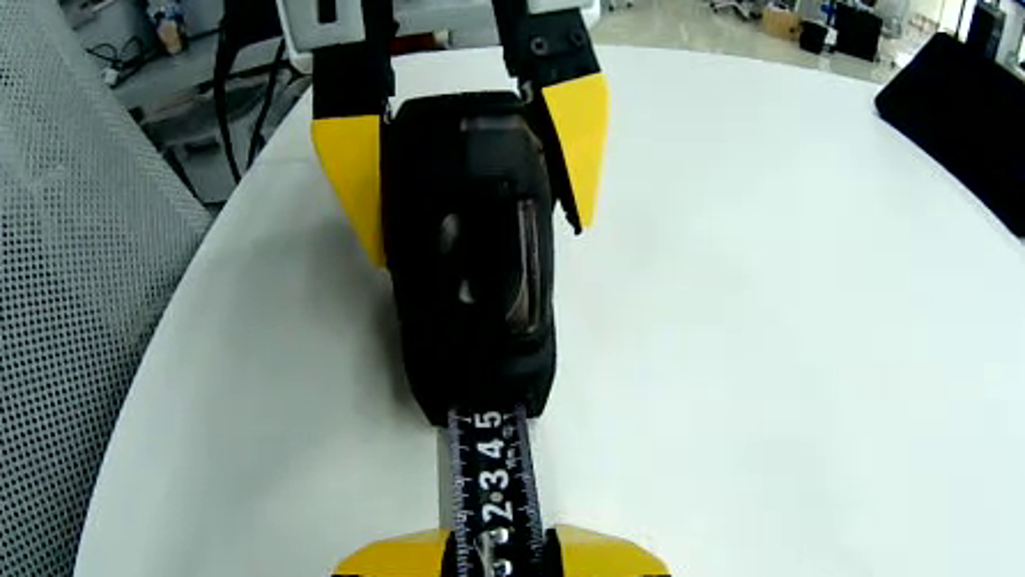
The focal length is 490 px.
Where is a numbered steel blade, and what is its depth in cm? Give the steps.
Location: (497, 509)
Opposite edges: (454, 505), (537, 500)
Apparent span = √((537 − 454)² + (505 − 500)²) = 83 px
True span ≈ 2.2 cm
Depth = focal length × true span ÷ apparent span = 490 × 2.2 ÷ 83 = 13.0 cm
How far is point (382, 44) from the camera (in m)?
0.130
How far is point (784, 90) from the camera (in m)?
0.374
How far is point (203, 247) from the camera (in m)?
0.230
